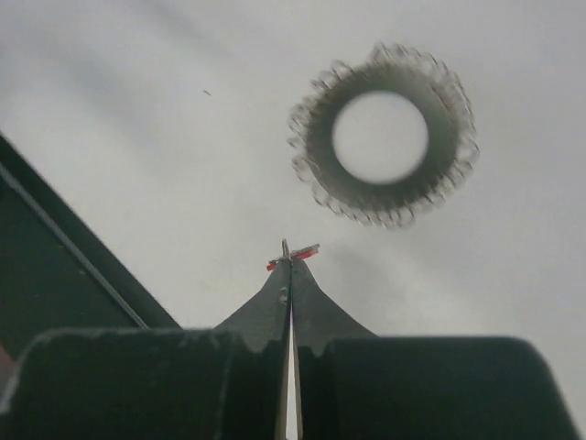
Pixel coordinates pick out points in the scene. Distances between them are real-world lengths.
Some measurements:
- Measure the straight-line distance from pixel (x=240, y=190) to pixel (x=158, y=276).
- 12.3 centimeters.
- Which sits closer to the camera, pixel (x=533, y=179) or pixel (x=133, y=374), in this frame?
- Pixel (x=133, y=374).
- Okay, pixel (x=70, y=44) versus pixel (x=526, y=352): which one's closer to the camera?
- Pixel (x=526, y=352).
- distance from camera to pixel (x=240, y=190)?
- 35.5 centimeters.
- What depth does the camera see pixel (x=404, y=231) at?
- 32.4 centimeters.
